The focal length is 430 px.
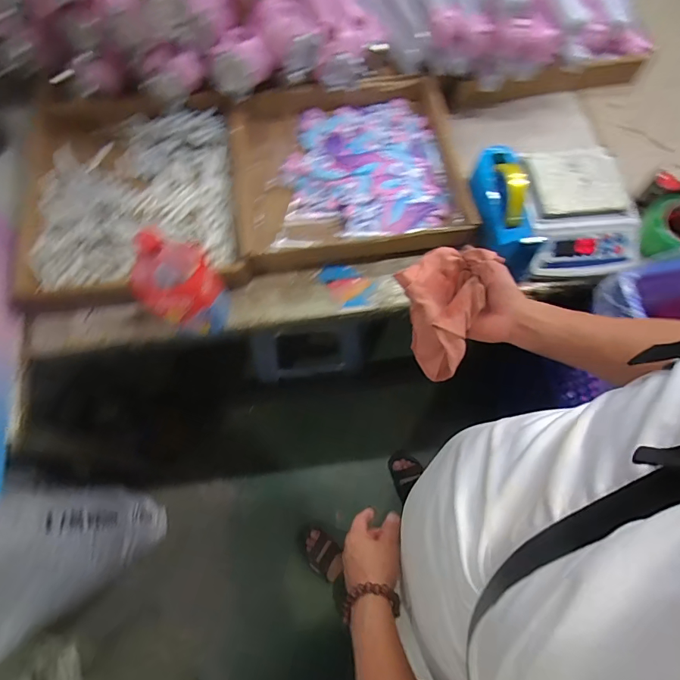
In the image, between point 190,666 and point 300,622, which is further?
point 300,622

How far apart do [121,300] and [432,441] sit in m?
1.00

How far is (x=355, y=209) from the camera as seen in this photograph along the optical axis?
0.73 metres

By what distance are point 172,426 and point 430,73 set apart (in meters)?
1.10

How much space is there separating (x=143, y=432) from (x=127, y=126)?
0.79 meters

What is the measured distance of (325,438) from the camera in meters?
1.37

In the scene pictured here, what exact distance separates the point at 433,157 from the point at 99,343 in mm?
655

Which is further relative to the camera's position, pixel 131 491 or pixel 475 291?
pixel 131 491

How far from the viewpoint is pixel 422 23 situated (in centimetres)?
81.0

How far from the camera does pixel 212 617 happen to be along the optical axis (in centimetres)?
122.6

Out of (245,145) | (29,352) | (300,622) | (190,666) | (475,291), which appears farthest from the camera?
(300,622)

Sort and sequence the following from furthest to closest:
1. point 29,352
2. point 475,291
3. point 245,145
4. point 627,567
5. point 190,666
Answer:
point 190,666 > point 245,145 > point 29,352 > point 475,291 > point 627,567

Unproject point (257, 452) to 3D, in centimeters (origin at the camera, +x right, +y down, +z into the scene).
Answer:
(-25.7, 35.2, 133.7)

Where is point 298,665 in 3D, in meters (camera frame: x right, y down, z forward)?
(-0.123, 0.969, 1.273)

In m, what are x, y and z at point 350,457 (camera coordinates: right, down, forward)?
(0.035, 0.379, 1.376)

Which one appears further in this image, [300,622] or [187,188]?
[300,622]

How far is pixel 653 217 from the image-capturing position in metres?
0.73

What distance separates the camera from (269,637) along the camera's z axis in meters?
1.27

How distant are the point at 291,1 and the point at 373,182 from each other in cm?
31.5

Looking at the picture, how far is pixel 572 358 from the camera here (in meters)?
0.49

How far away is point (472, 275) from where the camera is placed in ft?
1.77

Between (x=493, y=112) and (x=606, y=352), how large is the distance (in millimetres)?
601

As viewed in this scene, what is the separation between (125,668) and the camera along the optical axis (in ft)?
3.39
